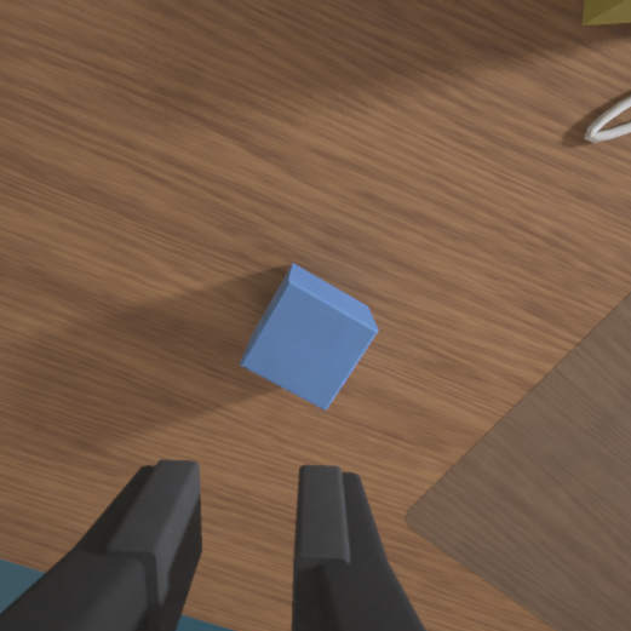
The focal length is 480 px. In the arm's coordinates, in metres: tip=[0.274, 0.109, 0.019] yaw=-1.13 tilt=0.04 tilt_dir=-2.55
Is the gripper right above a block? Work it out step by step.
Block: at (309, 338)
Where the gripper would land: (283, 335)
Offset right in the image ≈ 0.009 m
Offset up in the image ≈ -0.001 m
Image right, in the arm's axes = (cos(yaw), sin(yaw)) = (cos(-1.13), sin(-1.13)) = (0.427, -0.904)
Image up, in the arm's axes = (-sin(yaw), cos(yaw)) = (0.904, 0.427)
Move = offset right * image right + offset up * image up = 0.009 * (0.427, -0.904) + (-0.001) * (0.904, 0.427) = (0.003, -0.009) m
Target = tip + move = (0.274, 0.109) + (0.003, -0.009) = (0.277, 0.100) m
Length of the move = sqrt(0.003^2 + (-0.009)^2) = 0.009 m
Lined up (within 0.02 m)? 0.009 < 0.02, so yes
